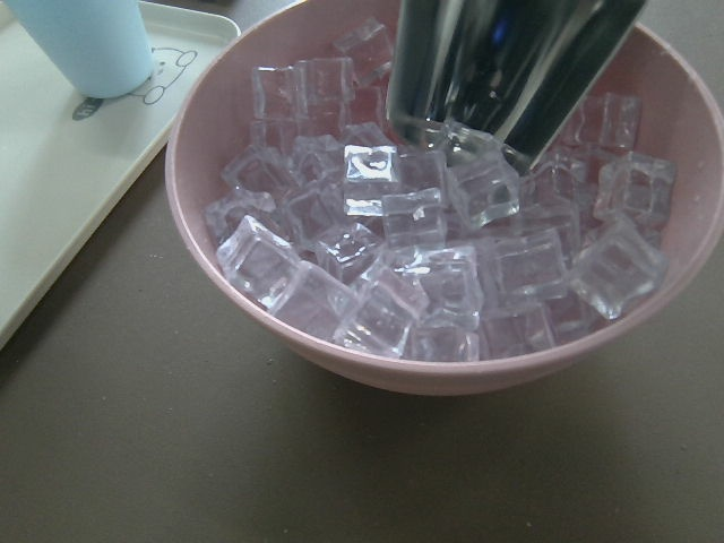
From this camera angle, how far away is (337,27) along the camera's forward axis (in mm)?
250

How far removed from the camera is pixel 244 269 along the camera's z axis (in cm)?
19.0

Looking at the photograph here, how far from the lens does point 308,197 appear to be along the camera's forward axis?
0.228 metres

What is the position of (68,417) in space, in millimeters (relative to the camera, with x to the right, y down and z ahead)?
(-139, 68, 248)

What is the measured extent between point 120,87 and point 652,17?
0.373m

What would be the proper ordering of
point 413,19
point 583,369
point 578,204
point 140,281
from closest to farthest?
point 413,19
point 578,204
point 583,369
point 140,281

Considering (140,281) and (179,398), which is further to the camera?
(140,281)

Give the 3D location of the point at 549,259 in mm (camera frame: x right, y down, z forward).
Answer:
(68, -5, 192)

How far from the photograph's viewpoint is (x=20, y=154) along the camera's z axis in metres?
0.344

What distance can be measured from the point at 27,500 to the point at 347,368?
174mm

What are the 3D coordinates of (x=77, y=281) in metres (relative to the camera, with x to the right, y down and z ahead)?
(-0.157, 0.004, 0.289)

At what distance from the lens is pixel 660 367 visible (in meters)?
0.240

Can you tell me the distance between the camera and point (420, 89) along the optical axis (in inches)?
8.21

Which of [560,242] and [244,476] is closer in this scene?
[560,242]

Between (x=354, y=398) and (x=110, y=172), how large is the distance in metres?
0.214

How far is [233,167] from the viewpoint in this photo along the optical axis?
23.3 centimetres

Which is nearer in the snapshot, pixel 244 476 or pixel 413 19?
pixel 413 19

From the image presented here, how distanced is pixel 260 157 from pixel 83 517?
17.4cm

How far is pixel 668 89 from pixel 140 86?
12.90 inches

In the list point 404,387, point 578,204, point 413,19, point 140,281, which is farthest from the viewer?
point 140,281

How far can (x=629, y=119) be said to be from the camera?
8.81 inches

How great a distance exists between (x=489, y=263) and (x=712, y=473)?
13.0 cm

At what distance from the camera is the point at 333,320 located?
0.185 meters
